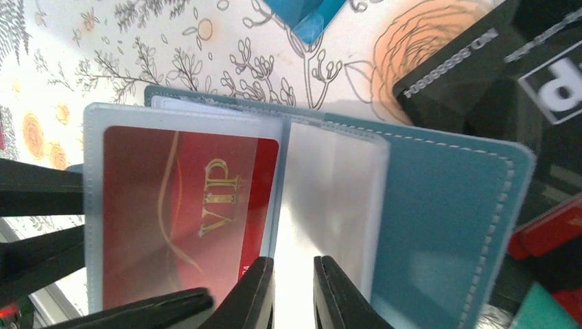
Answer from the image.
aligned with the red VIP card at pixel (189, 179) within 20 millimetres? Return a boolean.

false

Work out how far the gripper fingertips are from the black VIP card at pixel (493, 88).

Something like 79 millimetres.

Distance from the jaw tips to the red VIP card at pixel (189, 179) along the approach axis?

15 millimetres forward.

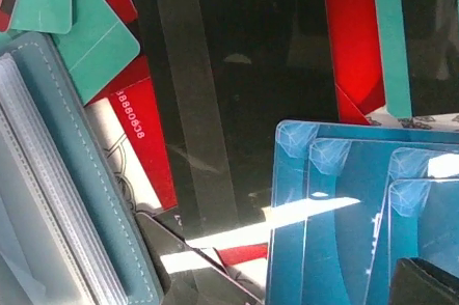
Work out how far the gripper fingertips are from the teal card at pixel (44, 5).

Something like 98 millimetres.

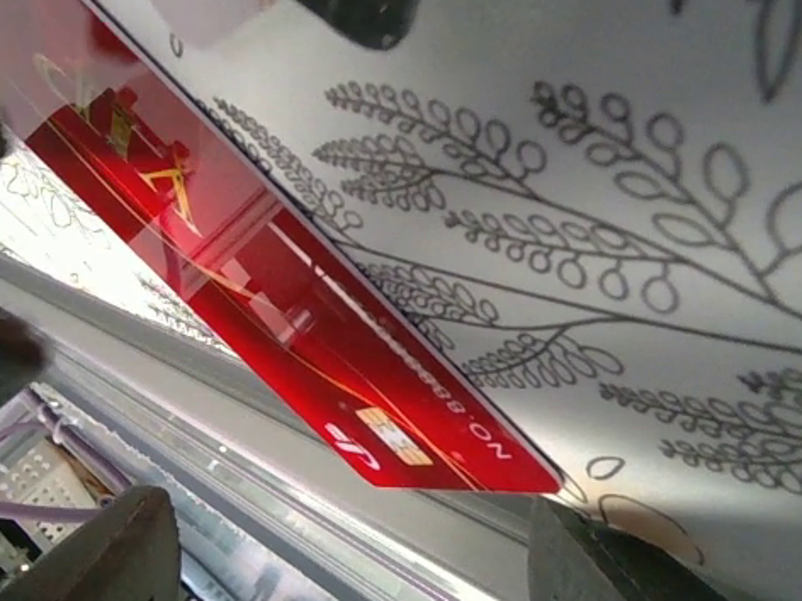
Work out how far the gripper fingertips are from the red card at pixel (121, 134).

Something like 57 millimetres.

